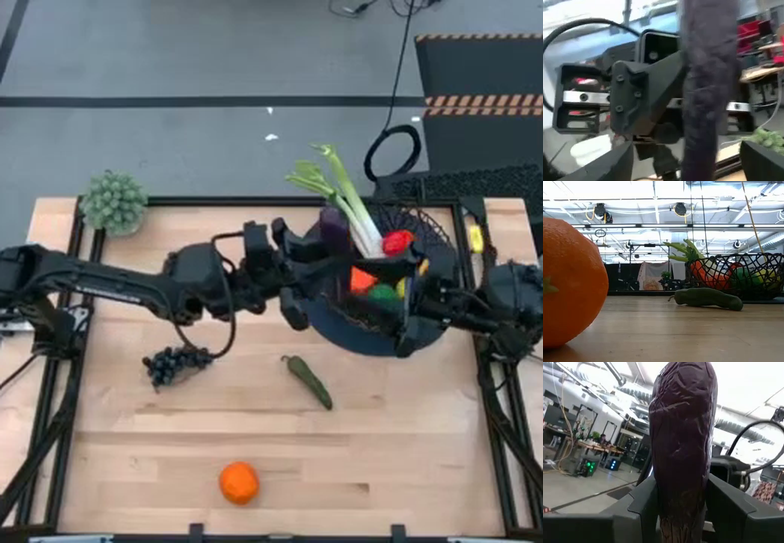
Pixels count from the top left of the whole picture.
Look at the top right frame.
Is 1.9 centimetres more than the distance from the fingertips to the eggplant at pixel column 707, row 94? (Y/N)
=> N
